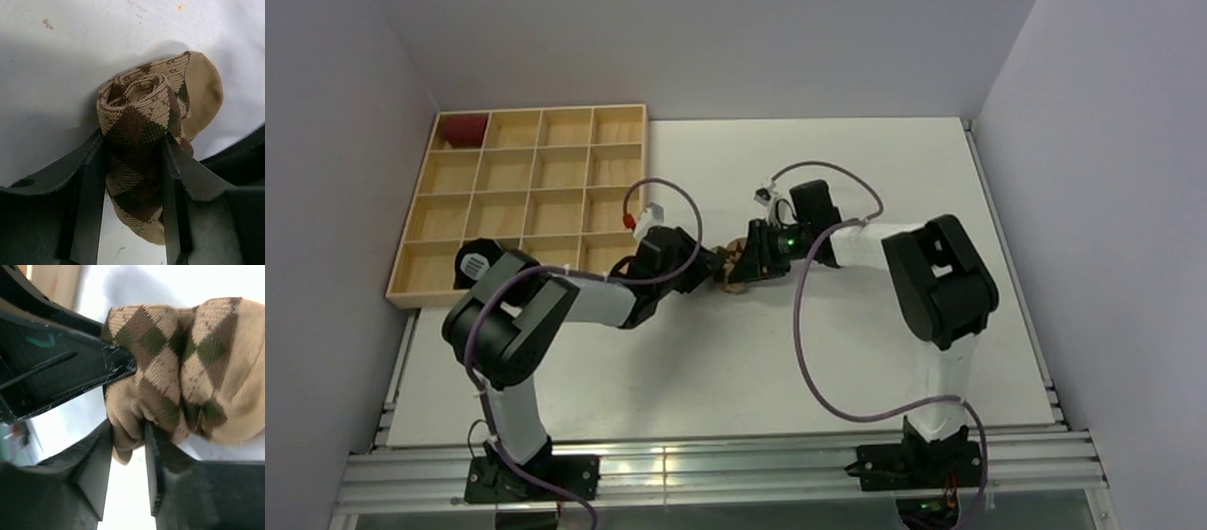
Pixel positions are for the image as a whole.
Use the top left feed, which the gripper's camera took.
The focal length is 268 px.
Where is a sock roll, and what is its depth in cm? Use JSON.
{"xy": [139, 116], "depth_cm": 12.4}
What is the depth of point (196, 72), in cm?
19.0
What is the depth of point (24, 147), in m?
0.13
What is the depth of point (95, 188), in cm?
10.8
